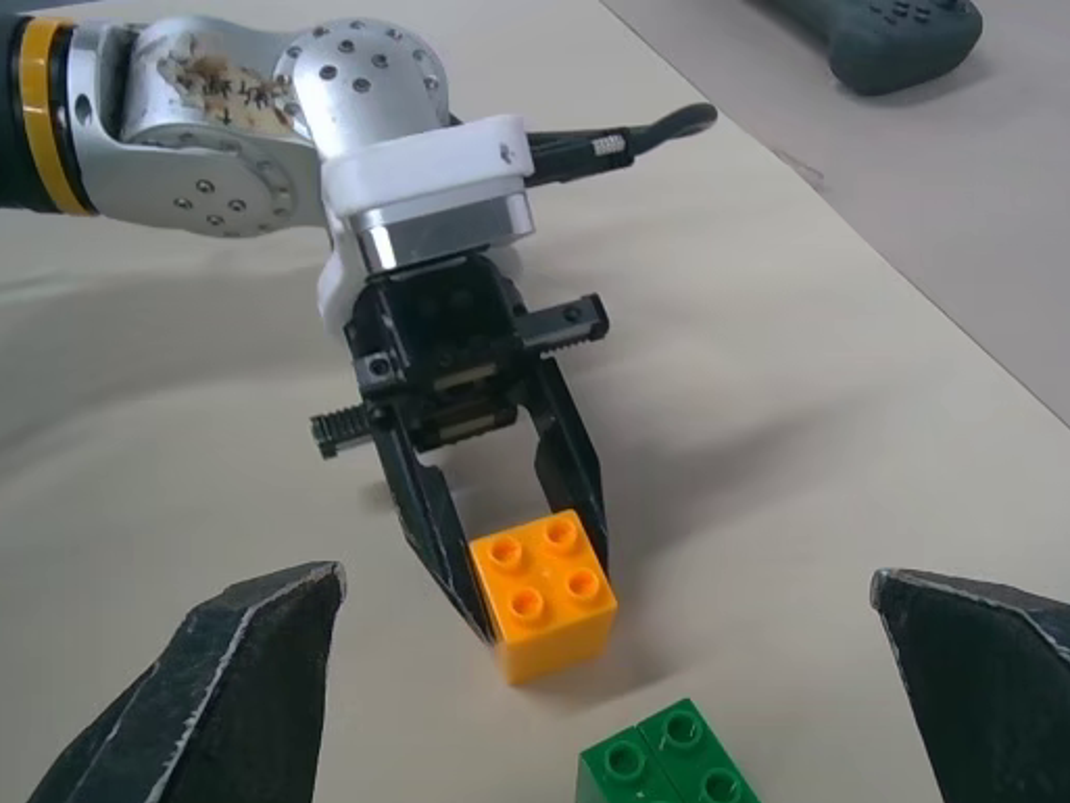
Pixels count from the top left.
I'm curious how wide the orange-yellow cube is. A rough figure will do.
Roughly 3 cm.
